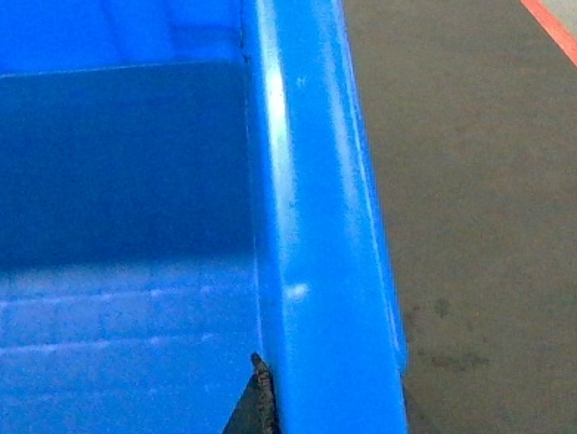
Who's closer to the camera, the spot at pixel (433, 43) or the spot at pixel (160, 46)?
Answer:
The spot at pixel (160, 46).
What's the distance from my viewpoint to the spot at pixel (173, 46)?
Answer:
Approx. 27.6 cm.
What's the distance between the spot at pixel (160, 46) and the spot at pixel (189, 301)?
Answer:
Approx. 11.9 cm.
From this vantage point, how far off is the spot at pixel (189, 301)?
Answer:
Approx. 24.8 cm.
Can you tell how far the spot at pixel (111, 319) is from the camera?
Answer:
Approx. 24.5 cm.
